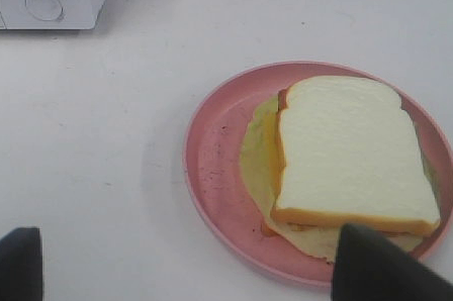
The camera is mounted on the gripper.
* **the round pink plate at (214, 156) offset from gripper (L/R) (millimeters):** right by 29
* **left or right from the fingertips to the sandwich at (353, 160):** right
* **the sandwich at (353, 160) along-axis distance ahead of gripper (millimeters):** 231
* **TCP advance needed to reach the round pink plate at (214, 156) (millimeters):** 293
